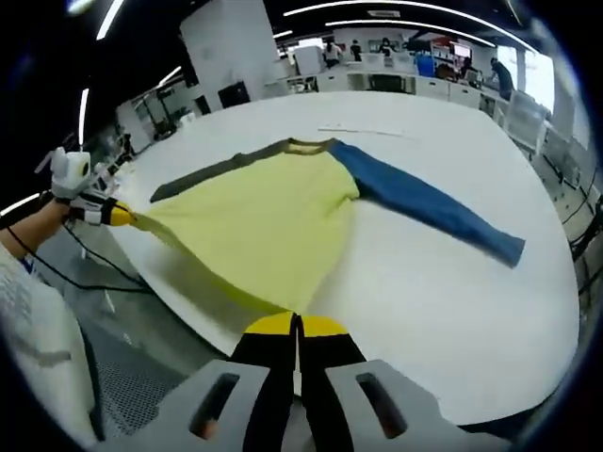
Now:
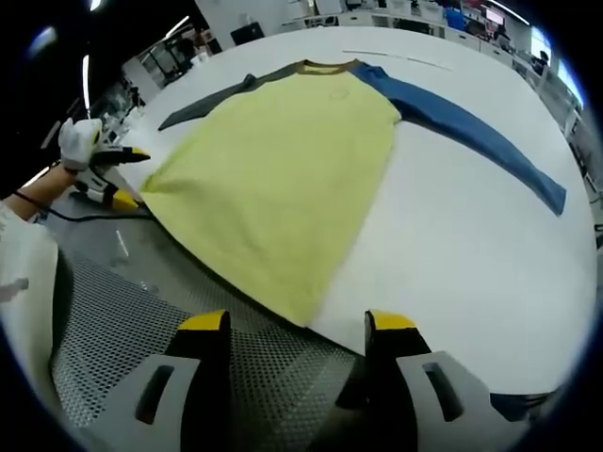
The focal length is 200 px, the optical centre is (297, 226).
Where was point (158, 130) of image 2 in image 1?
[150, 201]
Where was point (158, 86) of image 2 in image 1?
[148, 136]
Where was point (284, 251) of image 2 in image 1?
hidden
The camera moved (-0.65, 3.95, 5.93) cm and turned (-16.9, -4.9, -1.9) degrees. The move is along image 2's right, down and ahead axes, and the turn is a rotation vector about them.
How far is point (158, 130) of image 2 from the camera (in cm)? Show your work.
In image 1: (150, 201)
Lens distortion: too large to triangulate
Estimated depth ≈ 45.0 cm
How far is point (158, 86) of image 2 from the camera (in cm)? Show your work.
In image 1: (148, 136)
Lens distortion: too large to triangulate
Estimated depth ≈ 355.0 cm
